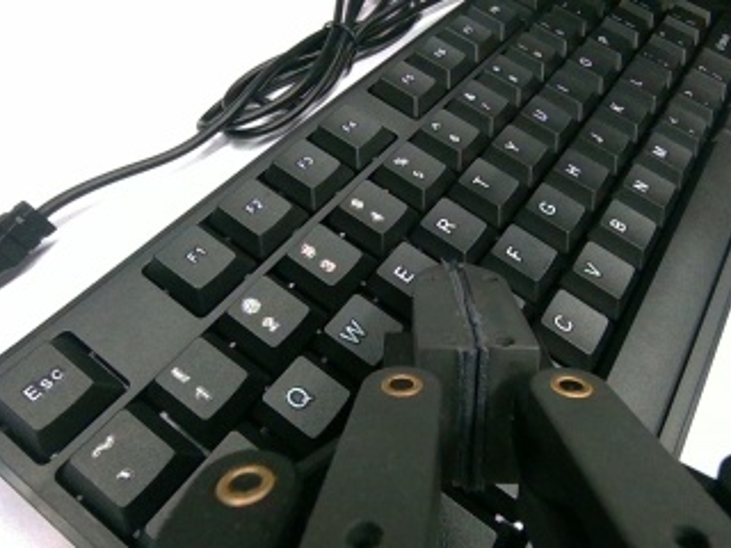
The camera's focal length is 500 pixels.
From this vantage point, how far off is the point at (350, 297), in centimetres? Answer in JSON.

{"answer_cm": 11.5}

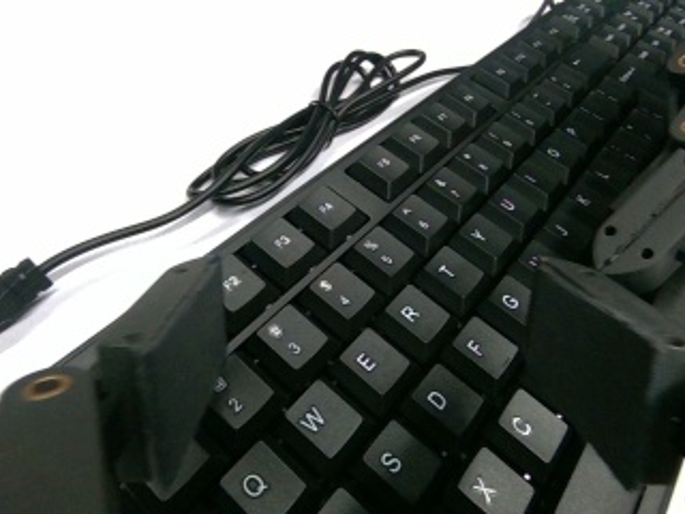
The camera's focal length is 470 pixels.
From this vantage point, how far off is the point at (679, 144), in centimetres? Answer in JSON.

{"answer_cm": 13.3}

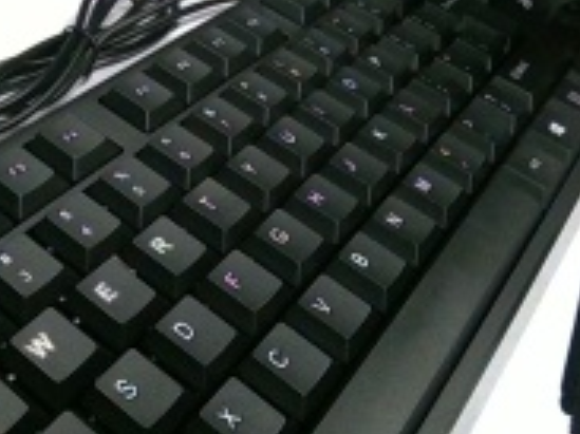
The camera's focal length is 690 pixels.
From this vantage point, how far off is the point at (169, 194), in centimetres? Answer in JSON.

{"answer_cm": 17.3}

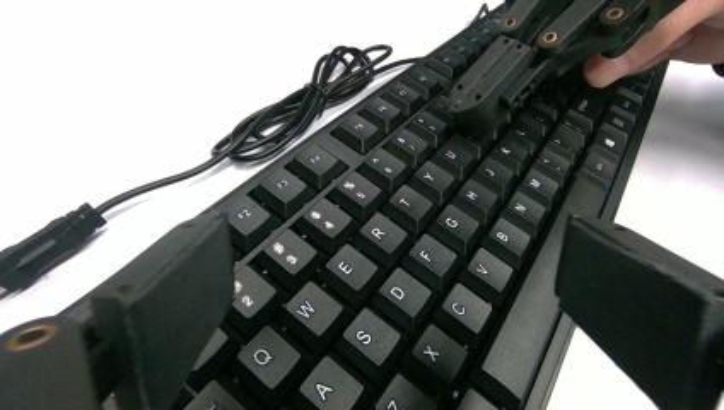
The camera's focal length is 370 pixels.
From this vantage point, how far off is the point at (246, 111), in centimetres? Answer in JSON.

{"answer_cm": 19.8}

